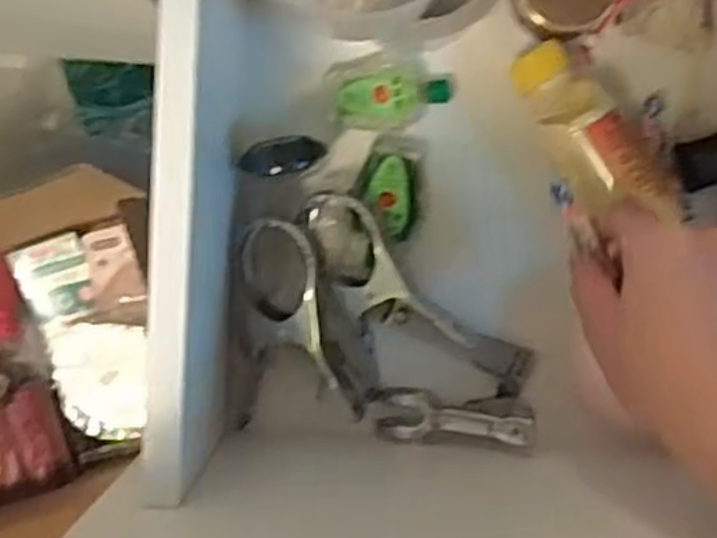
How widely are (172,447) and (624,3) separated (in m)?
0.312

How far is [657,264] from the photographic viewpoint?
0.338 m

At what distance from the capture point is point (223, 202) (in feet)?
1.389

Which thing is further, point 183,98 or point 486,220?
point 486,220

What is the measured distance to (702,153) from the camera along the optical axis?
0.454 metres

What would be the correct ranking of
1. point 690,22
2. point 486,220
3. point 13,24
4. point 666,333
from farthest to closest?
point 13,24, point 486,220, point 690,22, point 666,333

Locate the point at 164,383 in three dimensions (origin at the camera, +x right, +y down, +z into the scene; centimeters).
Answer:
(-7.5, 4.4, 35.6)

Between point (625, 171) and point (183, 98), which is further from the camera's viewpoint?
point (625, 171)

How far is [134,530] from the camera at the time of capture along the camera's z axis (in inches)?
13.89

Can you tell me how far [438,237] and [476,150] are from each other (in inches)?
2.00

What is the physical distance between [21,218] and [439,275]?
655 mm

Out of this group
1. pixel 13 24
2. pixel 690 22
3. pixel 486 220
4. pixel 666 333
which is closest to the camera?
pixel 666 333

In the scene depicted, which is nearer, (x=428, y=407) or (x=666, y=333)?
(x=666, y=333)

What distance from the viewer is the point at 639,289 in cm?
34.2

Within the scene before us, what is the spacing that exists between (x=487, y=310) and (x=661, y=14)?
17.5 centimetres

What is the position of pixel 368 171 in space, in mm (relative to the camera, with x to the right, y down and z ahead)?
(5, -50, 458)

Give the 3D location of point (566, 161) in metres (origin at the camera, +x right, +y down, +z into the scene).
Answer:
(0.104, -0.054, 0.437)

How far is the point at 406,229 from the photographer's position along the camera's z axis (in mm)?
462

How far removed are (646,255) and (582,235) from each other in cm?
6.1

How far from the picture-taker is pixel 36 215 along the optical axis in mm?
996

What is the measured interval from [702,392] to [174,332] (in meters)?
0.203

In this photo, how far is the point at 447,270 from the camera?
0.475 meters

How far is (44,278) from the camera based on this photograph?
0.958 metres
